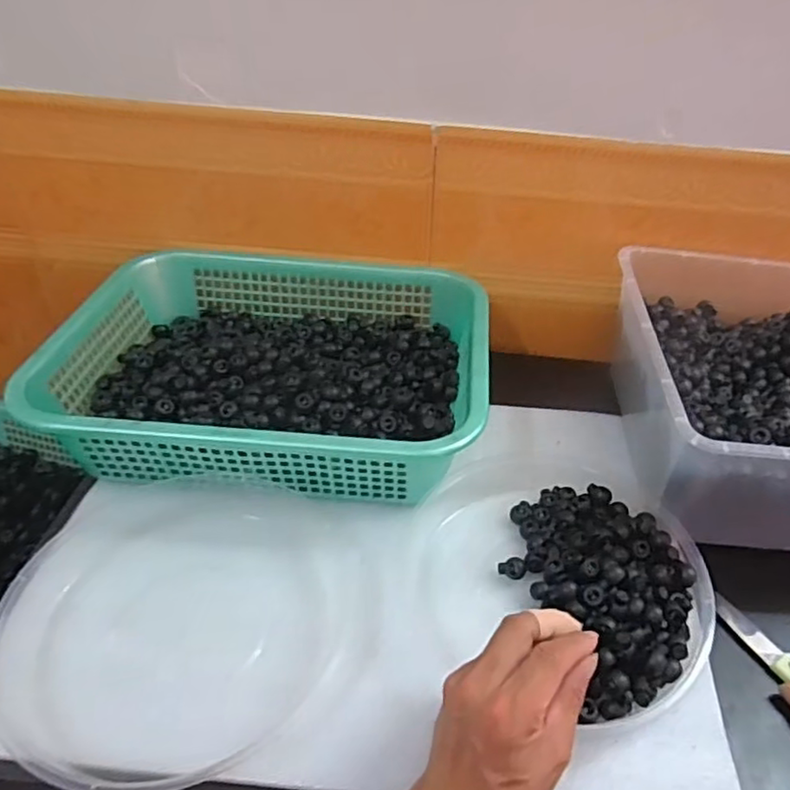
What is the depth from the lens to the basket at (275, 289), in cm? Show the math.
Edge pixels: (9, 376), (488, 417)
Physical size parallel to the image plane ≈ 46.9 cm
Apparent size = √((488 − 9)² + (417 − 376)²) = 481 px
Focal length ≈ 630 px
Depth = focal length × physical size / apparent size = 630 × 46.9 / 481 = 61.4 cm
